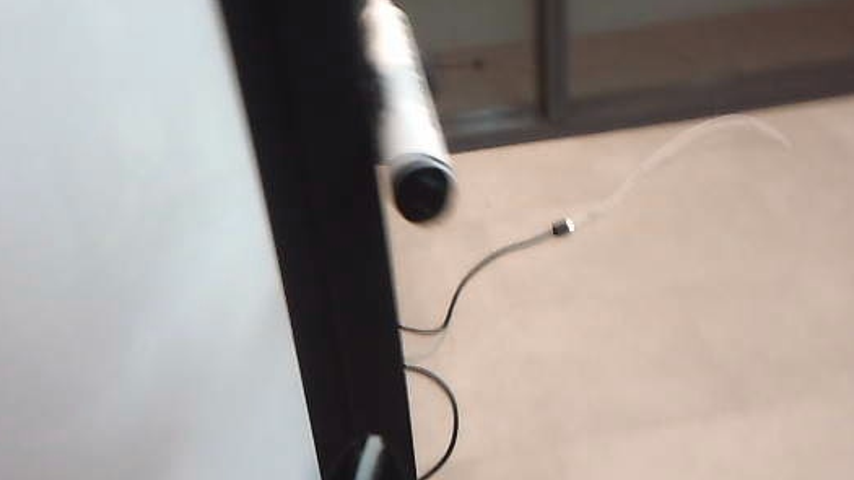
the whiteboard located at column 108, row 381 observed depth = 25.3 centimeters
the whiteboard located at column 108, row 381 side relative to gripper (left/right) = left
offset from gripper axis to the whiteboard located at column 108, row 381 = left: 10.6 centimeters and down: 11.3 centimeters
